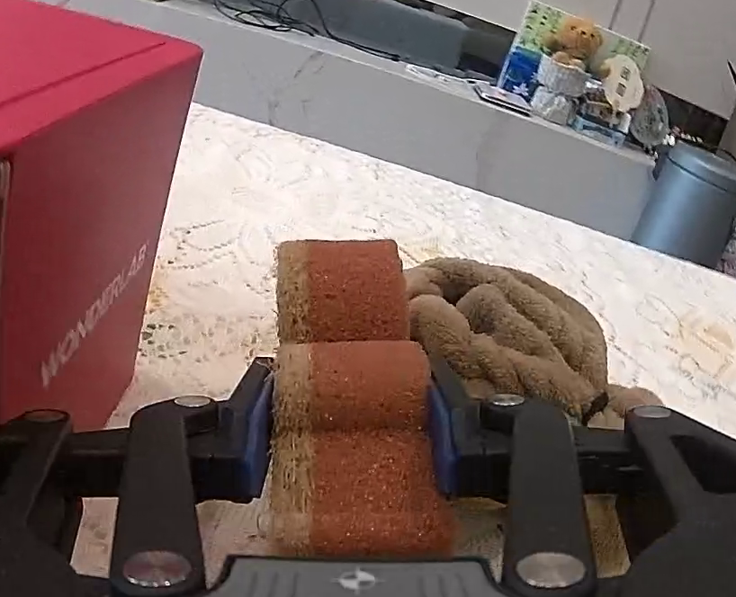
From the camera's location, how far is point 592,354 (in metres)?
0.234

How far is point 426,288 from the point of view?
0.250m

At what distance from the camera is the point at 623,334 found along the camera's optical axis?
1.278ft

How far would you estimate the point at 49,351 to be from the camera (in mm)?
130

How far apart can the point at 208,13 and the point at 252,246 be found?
4.443 ft

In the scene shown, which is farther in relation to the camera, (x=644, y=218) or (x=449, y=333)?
(x=644, y=218)

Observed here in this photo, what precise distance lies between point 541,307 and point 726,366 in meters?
0.238

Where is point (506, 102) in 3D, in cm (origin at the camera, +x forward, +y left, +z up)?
(160.2, -34.7, 48.4)

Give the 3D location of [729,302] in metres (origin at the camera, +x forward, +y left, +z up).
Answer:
(0.503, -0.300, -0.011)

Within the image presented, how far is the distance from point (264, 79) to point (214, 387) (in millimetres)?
1409

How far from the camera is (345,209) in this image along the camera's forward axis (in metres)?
0.423

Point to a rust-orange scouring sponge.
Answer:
(353, 405)

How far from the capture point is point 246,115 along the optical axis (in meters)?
1.565

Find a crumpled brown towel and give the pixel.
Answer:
(497,334)

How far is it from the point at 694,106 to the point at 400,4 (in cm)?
89.5

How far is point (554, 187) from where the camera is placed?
1.610m

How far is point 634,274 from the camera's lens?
486mm

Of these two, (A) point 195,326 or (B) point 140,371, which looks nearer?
(B) point 140,371

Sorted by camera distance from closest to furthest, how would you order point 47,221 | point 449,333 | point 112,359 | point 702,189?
point 47,221, point 112,359, point 449,333, point 702,189
